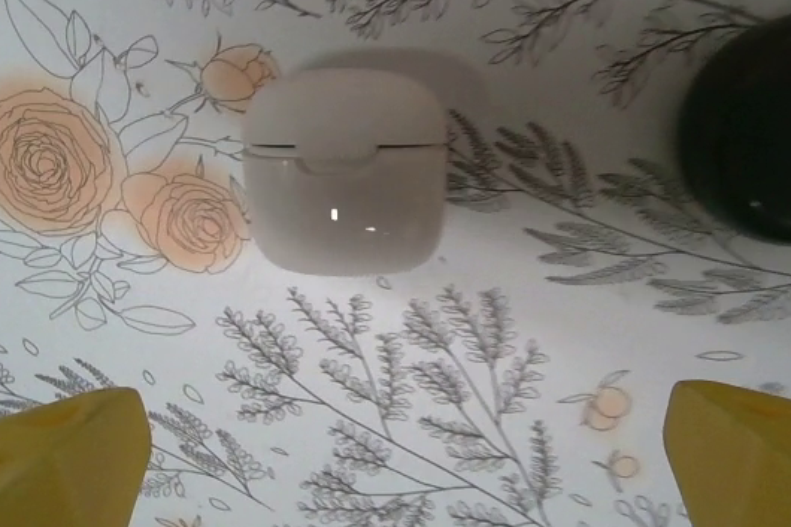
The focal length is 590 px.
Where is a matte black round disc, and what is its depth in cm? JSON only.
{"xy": [782, 129], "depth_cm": 11.7}
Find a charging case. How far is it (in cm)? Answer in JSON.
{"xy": [344, 173], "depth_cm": 12.5}
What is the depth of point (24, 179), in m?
0.15
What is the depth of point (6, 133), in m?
0.15
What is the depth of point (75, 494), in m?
0.07
